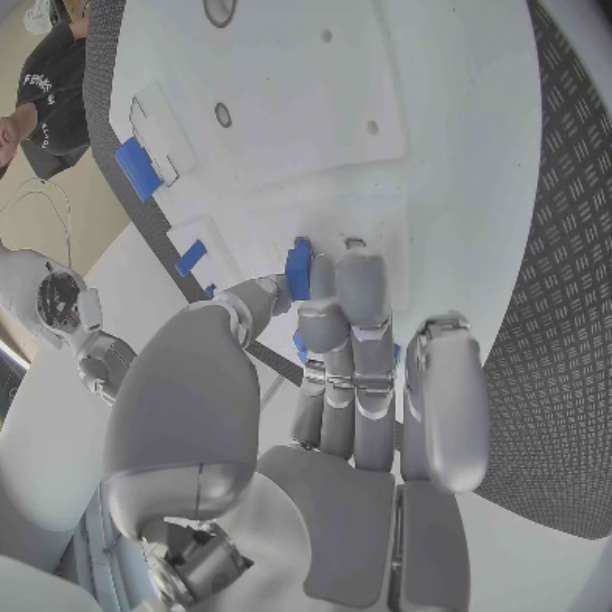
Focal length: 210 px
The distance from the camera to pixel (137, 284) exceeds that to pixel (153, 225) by 0.64 m.
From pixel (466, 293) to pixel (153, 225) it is 0.50 m.
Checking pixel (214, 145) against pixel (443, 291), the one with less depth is pixel (443, 291).
